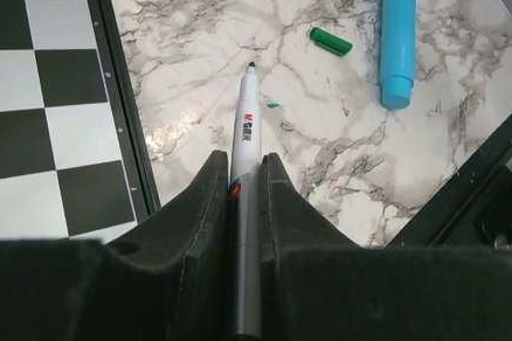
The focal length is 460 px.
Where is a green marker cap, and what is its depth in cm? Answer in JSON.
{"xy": [325, 40], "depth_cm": 41.3}
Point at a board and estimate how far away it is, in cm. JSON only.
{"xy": [15, 134], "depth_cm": 23.4}
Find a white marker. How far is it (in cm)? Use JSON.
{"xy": [244, 139], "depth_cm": 15.3}
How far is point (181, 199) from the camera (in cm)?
10.3
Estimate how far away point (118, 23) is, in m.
0.316
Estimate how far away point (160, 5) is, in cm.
34.1
